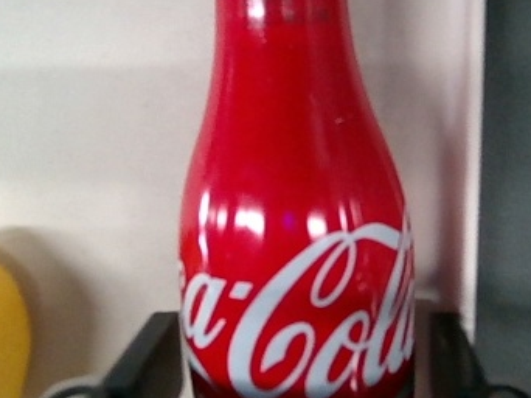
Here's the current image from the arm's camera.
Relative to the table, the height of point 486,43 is zero millimetres.
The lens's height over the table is one hundred fifty-nine millimetres.
